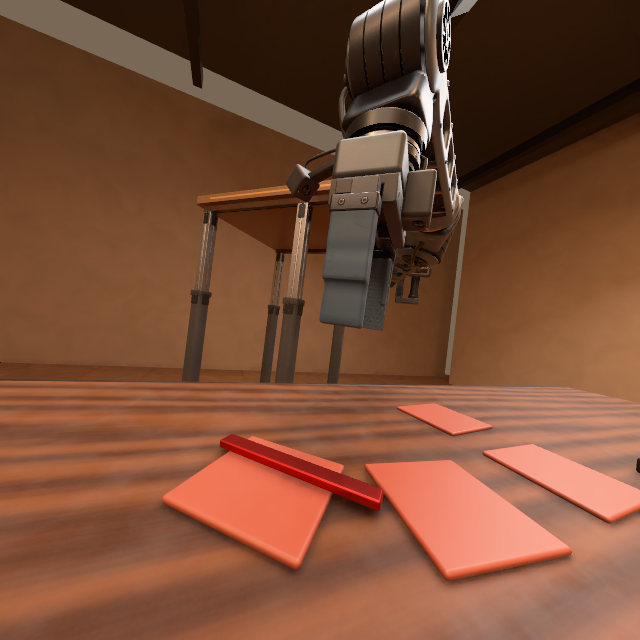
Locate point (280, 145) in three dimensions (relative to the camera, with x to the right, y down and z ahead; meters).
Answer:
(-0.662, -2.925, 4.047)

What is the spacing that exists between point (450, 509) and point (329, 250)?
0.224 meters

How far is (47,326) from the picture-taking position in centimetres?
302.3

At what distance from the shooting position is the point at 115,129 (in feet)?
10.532

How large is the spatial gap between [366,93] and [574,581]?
0.382 meters

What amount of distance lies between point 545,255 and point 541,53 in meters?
2.414

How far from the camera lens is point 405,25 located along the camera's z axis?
0.173m

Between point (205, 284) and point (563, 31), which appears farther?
point (563, 31)

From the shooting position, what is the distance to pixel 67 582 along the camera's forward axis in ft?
0.392

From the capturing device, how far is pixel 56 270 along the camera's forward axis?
303.7cm

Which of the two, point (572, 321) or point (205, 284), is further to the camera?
point (572, 321)

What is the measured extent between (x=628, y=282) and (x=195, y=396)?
4.659 metres

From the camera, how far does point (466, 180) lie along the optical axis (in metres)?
4.105

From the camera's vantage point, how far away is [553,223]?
362.4 cm

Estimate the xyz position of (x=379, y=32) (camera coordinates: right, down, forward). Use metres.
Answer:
(0.045, -0.217, 0.183)

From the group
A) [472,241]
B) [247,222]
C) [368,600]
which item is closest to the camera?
[368,600]

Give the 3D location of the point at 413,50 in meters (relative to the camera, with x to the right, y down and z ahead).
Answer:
(0.069, -0.198, 0.178)

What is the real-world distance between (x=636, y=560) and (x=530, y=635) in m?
0.134

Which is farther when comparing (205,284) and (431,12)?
(205,284)

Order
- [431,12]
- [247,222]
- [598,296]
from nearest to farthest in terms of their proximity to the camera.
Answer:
[431,12], [247,222], [598,296]

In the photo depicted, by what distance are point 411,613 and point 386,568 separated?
0.023 meters

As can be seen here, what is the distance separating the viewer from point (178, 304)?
3561mm

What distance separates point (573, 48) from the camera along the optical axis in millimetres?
2418
